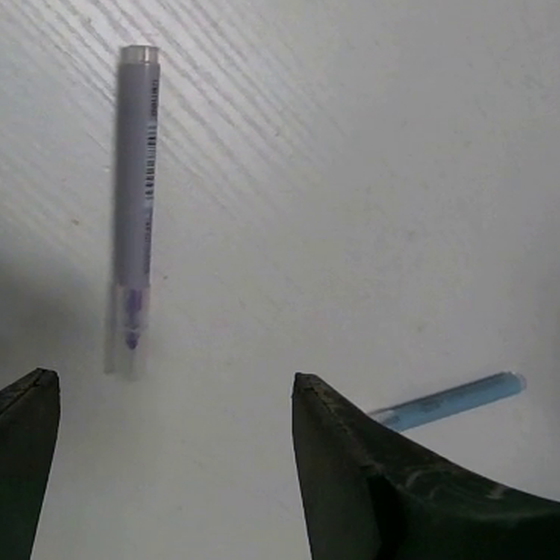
Depth estimate for the blue pen at (494,388), please.
307 mm.
Could you tell me the width of the grey pen at (136,133)?
13 mm.
How long is the grey pen at (136,133)?
120 mm.
